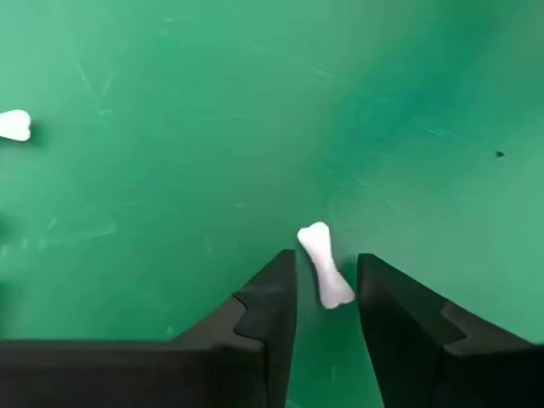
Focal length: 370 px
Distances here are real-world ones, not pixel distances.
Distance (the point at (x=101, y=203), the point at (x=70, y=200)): 8 millimetres
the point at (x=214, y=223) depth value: 107 millimetres
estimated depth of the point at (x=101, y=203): 107 millimetres
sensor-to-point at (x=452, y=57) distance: 122 millimetres
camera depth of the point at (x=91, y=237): 105 millimetres
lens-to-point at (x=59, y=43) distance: 117 millimetres
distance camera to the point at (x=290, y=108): 116 millimetres
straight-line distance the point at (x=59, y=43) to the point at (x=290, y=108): 74 millimetres
